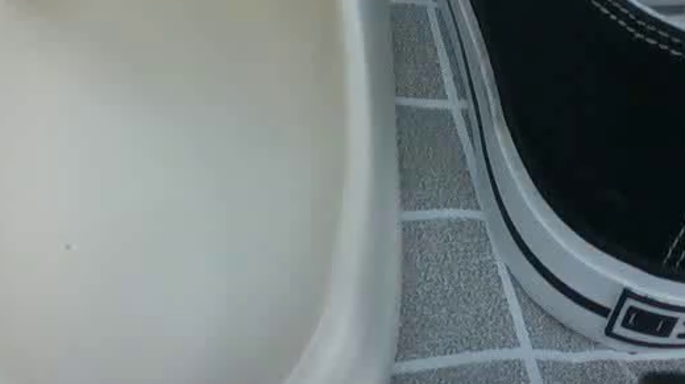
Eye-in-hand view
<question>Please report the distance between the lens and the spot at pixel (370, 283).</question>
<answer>21.9 cm.</answer>
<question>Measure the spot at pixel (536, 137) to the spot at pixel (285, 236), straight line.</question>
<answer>5.7 cm.</answer>
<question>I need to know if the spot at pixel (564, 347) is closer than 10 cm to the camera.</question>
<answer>No.</answer>
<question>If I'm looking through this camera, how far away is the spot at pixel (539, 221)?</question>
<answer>24.8 cm.</answer>
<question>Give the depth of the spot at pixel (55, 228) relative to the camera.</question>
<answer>23.4 cm.</answer>
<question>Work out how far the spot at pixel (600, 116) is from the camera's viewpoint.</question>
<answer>23.2 cm.</answer>
